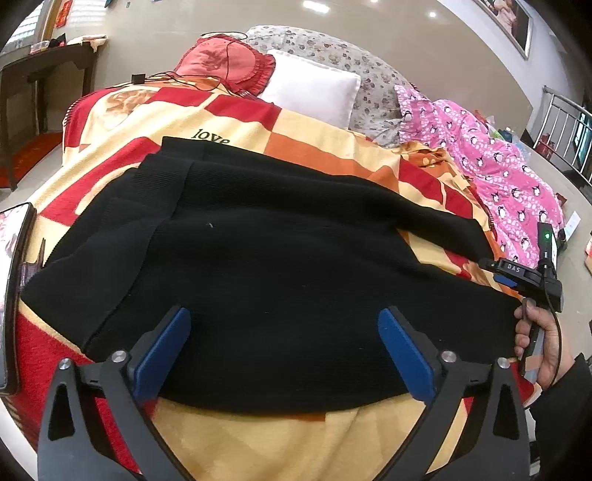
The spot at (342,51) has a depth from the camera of 73.7cm.
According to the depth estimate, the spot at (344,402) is 9.7cm from the camera.
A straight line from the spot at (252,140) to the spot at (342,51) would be 90.3cm long.
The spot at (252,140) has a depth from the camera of 28.5cm.
